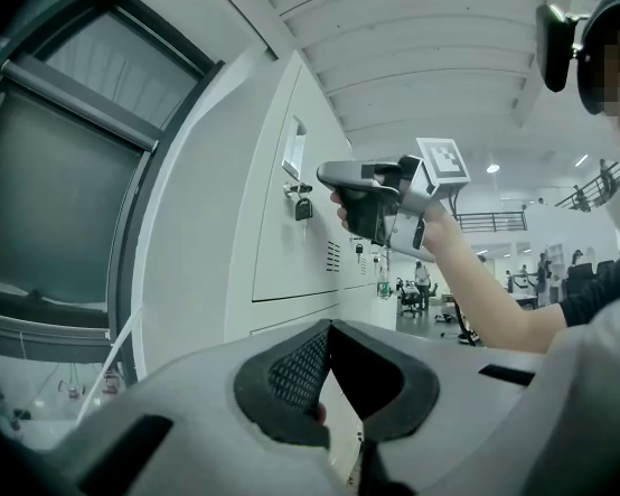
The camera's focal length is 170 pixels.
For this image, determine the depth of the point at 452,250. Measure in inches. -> About 7.0 inches from the camera.
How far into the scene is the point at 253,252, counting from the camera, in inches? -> I'd say 6.8 inches.
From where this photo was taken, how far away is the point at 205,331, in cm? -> Approximately 15.6 centimeters.
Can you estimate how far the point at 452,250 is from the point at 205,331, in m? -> Best guess: 0.309 meters.
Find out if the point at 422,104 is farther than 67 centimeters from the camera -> Yes.
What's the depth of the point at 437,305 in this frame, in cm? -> 416.9 centimeters, roughly.
